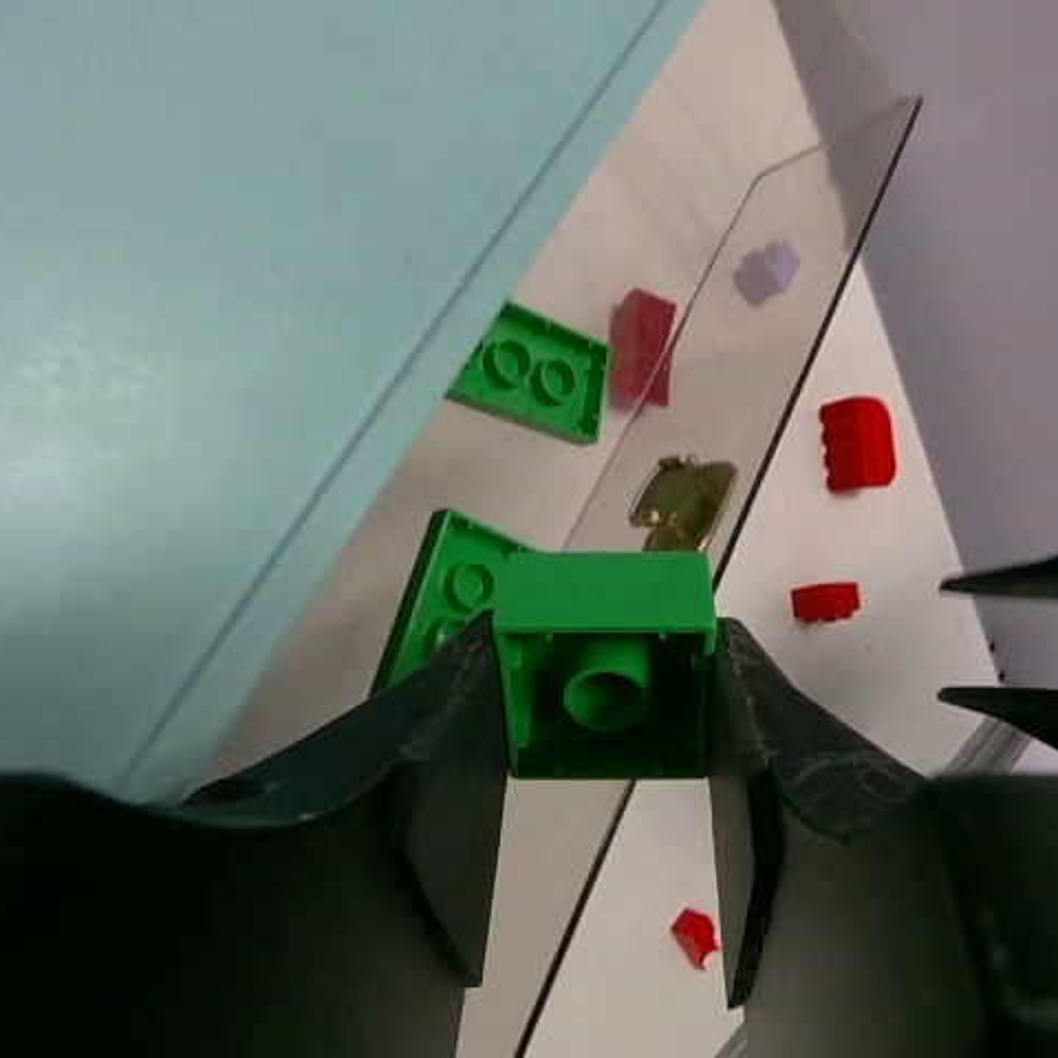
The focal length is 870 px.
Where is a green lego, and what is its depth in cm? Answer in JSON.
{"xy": [607, 638], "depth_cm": 13.1}
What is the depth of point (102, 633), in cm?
12.2
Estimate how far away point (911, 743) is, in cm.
65.2
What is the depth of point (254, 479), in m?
0.14
